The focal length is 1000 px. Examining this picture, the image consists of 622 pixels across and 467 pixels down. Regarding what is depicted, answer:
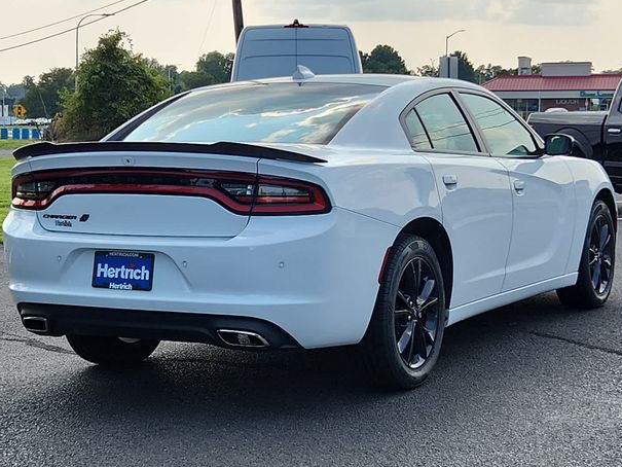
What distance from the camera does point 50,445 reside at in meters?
4.18

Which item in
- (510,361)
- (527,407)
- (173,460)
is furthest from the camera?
(510,361)

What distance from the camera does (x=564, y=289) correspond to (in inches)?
279

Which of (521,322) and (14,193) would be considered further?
(521,322)

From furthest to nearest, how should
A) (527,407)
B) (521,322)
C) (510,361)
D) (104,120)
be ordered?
(104,120), (521,322), (510,361), (527,407)

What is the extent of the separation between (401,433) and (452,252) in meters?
1.28

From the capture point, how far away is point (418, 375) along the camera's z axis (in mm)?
4953

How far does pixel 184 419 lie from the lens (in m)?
4.54

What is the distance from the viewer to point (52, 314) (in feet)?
15.1

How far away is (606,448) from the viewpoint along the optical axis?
162 inches

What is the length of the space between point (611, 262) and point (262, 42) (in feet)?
27.4

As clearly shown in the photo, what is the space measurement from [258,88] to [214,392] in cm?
182

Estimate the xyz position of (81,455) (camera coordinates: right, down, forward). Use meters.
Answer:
(-0.94, 0.90, 4.05)

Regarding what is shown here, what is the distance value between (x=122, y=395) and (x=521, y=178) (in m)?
2.72

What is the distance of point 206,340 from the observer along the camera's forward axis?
4351 millimetres

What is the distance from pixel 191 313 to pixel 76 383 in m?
1.25

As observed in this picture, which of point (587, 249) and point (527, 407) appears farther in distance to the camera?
point (587, 249)

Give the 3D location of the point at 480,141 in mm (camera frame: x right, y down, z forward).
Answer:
(1004, -545, 5903)

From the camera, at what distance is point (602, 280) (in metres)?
7.33

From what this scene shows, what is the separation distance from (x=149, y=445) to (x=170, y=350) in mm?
1865

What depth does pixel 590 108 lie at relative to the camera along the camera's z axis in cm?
5538

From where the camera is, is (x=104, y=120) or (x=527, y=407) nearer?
(x=527, y=407)

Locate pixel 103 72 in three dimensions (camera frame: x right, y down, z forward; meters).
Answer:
(-7.04, -5.45, 33.74)
